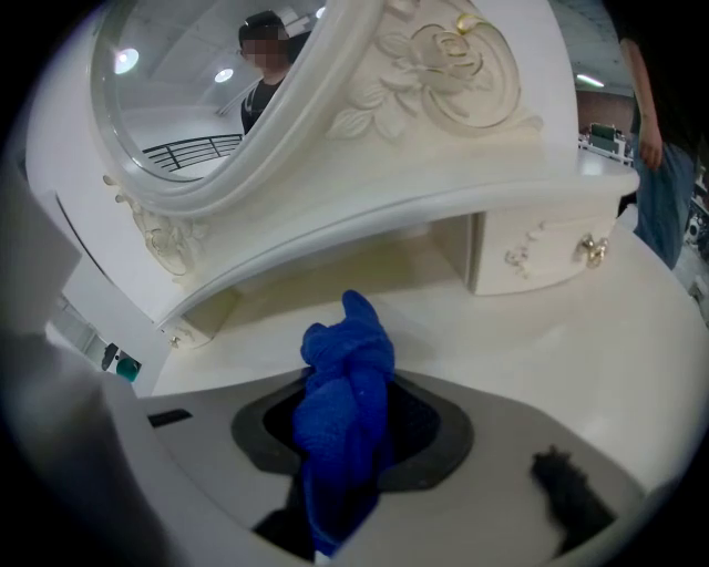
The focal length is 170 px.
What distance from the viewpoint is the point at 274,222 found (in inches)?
7.80

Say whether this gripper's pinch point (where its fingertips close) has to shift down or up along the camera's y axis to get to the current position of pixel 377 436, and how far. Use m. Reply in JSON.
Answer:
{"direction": "down", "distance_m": 0.021}

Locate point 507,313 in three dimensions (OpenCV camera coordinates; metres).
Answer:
(0.109, 0.021, 0.096)

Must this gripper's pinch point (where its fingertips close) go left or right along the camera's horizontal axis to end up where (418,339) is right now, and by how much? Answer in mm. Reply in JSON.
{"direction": "right", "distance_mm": 51}

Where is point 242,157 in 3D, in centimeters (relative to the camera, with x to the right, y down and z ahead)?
(-12.4, -13.6, 13.2)

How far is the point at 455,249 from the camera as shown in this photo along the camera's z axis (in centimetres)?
12.5

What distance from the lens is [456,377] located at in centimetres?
8.7

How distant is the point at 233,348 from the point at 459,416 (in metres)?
0.262

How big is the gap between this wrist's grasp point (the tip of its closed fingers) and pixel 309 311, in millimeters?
92

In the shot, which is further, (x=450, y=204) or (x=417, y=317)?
(x=417, y=317)

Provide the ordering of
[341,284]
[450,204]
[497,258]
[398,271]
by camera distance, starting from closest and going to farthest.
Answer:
[450,204]
[497,258]
[398,271]
[341,284]

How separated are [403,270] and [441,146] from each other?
136 millimetres

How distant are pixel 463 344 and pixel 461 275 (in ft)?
0.198

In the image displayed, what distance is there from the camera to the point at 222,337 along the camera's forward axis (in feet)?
0.743

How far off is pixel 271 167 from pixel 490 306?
0.241 m

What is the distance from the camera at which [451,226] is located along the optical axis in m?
0.119

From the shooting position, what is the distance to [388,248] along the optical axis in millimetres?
205

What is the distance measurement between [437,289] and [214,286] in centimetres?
20.1

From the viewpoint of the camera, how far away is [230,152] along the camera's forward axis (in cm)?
13.1

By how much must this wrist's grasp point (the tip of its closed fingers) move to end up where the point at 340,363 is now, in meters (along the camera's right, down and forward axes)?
(-0.001, -0.016, -0.033)

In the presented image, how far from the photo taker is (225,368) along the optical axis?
17.3 cm

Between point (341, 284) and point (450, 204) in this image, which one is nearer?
point (450, 204)

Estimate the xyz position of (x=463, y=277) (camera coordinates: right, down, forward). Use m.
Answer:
(0.088, -0.006, 0.125)

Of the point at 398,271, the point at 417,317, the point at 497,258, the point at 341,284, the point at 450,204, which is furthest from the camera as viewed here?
the point at 341,284

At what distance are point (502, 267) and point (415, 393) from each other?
0.095 meters

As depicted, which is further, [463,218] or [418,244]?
[418,244]

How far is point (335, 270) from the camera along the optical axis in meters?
0.217
